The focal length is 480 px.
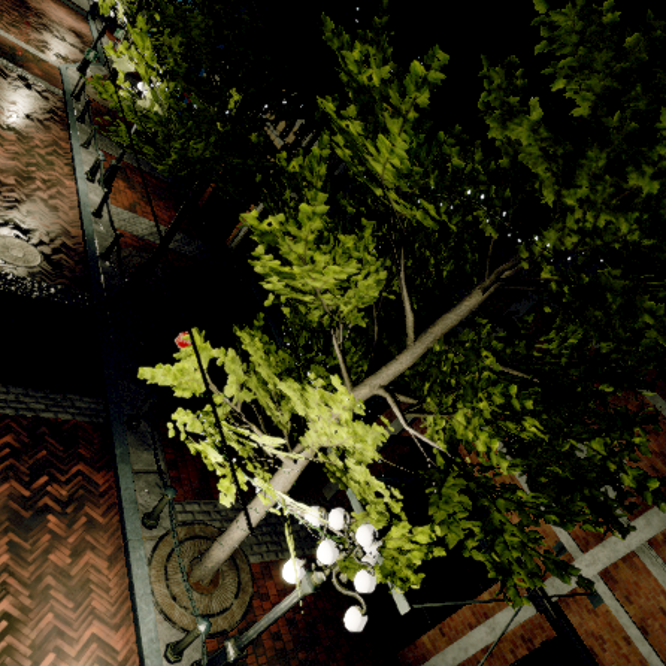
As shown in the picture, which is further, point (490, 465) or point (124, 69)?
point (124, 69)

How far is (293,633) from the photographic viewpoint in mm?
8191

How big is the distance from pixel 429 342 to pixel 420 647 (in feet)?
21.8

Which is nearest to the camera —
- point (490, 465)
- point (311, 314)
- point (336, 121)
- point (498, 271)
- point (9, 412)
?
point (336, 121)

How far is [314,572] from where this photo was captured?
5.79 meters

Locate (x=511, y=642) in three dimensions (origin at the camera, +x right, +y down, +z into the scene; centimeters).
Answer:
(302, 517, 780)

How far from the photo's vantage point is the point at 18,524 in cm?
702

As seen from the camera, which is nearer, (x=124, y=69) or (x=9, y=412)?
(x=9, y=412)

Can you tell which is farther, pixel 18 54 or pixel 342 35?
pixel 18 54

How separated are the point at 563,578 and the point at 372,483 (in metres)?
2.26

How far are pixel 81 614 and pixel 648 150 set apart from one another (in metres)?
8.26

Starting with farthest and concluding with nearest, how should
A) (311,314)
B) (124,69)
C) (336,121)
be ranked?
(124,69)
(311,314)
(336,121)

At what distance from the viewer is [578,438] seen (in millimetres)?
4208

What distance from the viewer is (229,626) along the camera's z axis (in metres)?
7.59

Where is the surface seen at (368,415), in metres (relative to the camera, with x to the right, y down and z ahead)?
(0.91, 1.99, 11.45)

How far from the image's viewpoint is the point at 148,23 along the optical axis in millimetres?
18898

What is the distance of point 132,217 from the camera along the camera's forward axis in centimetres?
1511

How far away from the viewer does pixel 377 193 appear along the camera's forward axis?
3.84m

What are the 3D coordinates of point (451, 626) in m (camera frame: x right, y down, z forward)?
(2.21, 5.33, 8.57)

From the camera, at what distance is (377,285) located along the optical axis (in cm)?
560

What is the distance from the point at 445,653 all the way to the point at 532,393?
239 inches

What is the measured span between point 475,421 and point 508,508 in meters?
0.84

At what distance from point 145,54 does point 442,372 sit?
10247 millimetres
